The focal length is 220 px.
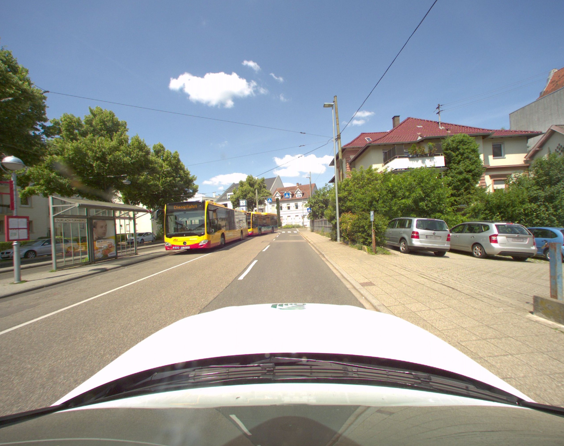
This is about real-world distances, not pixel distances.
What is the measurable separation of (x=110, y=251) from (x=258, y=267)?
25.6ft

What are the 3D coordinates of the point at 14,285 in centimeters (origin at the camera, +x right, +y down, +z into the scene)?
(-766, 178, 631)

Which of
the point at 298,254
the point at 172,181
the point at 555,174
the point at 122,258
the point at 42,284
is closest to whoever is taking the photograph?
the point at 42,284

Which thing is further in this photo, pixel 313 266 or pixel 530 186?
pixel 530 186

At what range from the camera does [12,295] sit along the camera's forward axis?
5582 mm

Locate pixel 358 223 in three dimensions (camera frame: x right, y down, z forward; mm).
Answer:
(3568, 32, 9967)

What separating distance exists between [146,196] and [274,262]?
30.1m

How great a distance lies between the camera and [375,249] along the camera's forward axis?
920 cm

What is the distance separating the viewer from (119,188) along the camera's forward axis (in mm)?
23941

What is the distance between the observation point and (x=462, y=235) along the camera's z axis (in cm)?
1037

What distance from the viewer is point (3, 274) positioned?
8875 mm

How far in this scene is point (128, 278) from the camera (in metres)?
6.79

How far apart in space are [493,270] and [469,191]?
1130cm

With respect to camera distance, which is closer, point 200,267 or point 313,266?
point 313,266

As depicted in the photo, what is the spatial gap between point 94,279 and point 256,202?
122 feet

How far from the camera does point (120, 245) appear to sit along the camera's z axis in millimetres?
11113

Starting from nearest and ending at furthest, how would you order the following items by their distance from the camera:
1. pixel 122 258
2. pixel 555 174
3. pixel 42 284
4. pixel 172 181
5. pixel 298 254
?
pixel 42 284 → pixel 298 254 → pixel 122 258 → pixel 555 174 → pixel 172 181

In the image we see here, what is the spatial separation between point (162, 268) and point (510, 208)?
1885cm

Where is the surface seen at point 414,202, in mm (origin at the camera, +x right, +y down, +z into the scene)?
(7789, -1207, 12527)

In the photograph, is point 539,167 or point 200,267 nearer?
point 200,267

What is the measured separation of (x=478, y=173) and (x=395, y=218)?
9044 mm

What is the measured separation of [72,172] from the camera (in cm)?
2192

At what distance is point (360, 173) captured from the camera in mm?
13584
